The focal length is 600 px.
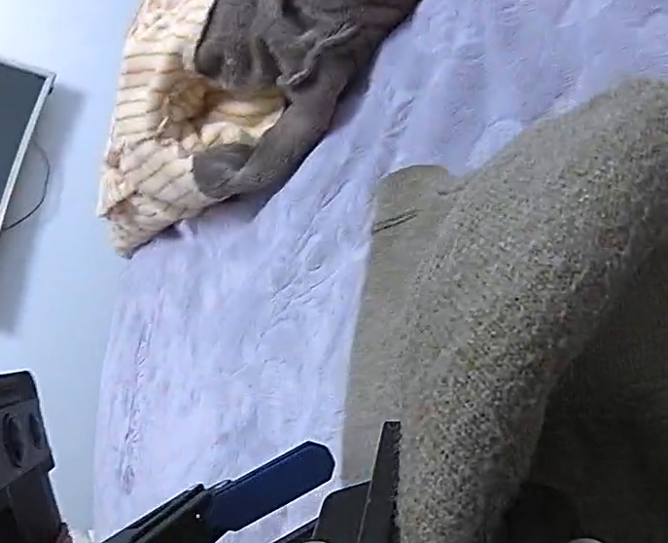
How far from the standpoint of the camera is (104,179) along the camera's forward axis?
907 mm

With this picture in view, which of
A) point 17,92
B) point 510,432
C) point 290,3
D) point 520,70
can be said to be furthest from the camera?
point 17,92

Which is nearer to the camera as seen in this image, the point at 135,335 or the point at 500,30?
the point at 500,30

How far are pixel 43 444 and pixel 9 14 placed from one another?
1.940 metres

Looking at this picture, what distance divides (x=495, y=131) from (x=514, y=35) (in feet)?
0.210

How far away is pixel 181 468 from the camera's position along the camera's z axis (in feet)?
1.953

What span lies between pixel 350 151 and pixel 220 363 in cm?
24.2

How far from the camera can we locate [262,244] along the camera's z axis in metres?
0.548

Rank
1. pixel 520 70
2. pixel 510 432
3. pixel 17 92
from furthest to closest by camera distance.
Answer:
pixel 17 92, pixel 520 70, pixel 510 432

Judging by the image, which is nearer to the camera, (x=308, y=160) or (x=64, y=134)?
(x=308, y=160)

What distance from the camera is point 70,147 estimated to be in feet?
5.548

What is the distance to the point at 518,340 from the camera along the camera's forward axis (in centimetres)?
8.7

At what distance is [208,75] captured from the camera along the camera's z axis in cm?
57.7

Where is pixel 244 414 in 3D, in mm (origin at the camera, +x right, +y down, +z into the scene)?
(-77, 118, 489)

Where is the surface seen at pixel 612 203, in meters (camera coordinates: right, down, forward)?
(0.045, -0.011, 0.090)

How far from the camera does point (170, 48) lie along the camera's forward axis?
1.939 ft

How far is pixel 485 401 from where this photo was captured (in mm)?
87

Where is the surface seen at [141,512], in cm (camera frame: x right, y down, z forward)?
(-25.7, 30.1, 69.8)

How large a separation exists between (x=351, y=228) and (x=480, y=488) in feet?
1.127

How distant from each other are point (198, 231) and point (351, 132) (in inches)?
13.11

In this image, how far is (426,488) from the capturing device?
87mm

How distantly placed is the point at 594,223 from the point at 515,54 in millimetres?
259

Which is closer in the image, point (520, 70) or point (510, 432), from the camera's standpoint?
point (510, 432)
